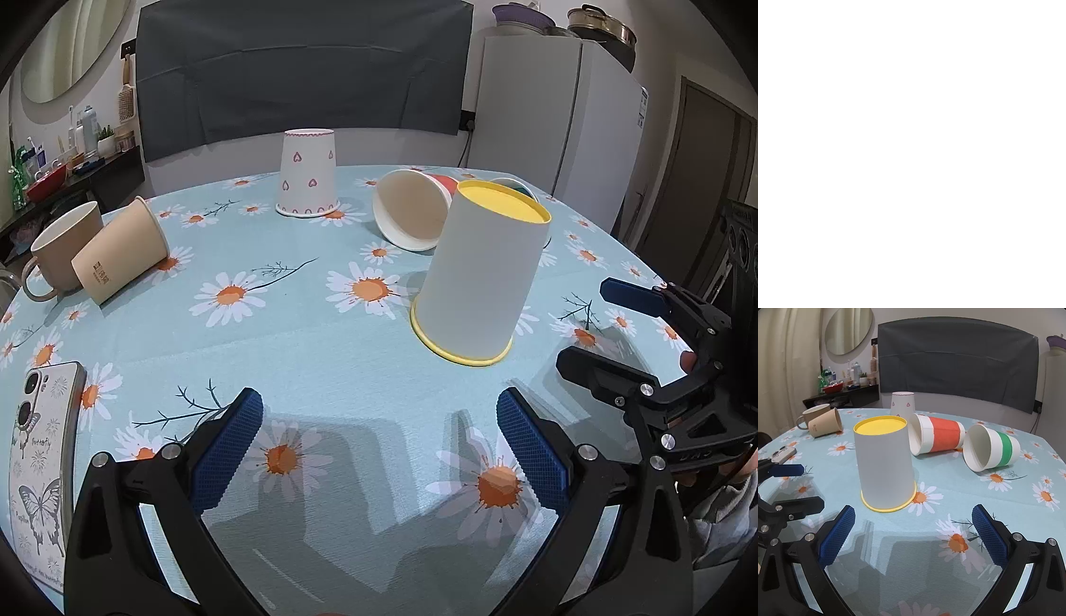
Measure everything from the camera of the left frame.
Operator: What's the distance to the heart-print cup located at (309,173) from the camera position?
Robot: about 27 cm
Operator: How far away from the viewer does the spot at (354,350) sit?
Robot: about 17 cm
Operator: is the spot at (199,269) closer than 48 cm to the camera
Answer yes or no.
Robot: yes
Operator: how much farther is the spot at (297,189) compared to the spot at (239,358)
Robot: about 12 cm
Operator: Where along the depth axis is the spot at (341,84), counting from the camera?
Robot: about 73 cm
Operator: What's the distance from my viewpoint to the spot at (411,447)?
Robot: about 13 cm
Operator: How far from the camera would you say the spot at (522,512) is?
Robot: about 10 cm
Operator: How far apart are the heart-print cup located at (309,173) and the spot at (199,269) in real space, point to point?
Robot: about 14 cm
